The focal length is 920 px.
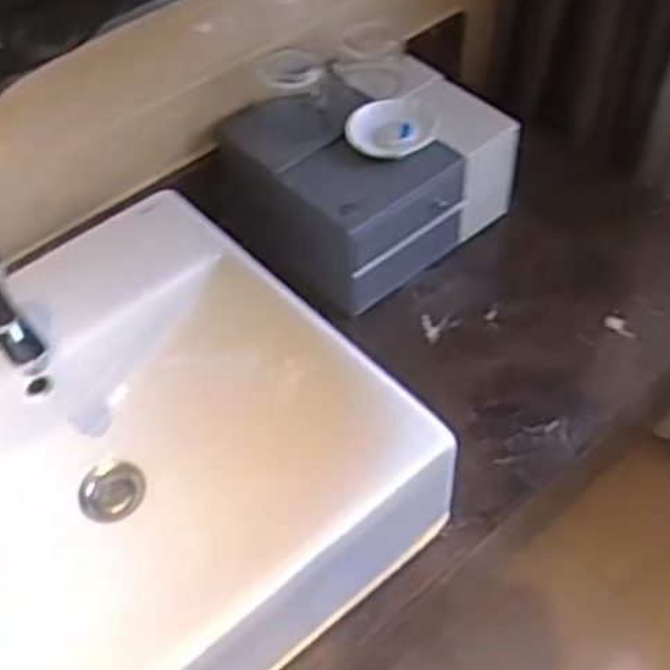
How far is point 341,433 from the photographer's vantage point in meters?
0.81

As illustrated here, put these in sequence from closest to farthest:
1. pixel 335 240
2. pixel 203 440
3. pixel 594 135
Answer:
pixel 203 440, pixel 335 240, pixel 594 135

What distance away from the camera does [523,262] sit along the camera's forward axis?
1.15m

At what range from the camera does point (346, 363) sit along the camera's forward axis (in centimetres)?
82.0

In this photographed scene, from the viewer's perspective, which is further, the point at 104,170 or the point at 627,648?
the point at 627,648

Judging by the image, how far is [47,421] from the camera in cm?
85.7

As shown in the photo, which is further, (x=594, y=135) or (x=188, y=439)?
(x=594, y=135)

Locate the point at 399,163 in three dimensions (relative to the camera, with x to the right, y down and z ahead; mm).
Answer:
(68, -181, 974)

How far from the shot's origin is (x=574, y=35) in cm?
122.1

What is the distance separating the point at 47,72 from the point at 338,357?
394 millimetres

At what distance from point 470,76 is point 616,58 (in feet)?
0.67

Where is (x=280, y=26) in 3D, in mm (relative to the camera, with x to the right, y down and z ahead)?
(-61, -346, 1033)

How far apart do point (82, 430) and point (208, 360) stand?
0.14 meters

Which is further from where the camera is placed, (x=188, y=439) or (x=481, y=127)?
(x=481, y=127)

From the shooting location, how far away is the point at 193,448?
86.2 cm

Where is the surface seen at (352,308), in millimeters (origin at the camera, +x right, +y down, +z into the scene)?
(19, -30, 1013)

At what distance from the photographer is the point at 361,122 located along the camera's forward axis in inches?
39.13

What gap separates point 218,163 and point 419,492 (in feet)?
1.61

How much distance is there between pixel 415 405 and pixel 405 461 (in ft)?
0.15

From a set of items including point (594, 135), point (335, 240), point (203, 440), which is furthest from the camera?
point (594, 135)

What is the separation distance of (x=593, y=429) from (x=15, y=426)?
1.816 feet

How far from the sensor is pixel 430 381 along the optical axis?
97.8cm

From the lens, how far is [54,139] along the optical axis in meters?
0.92
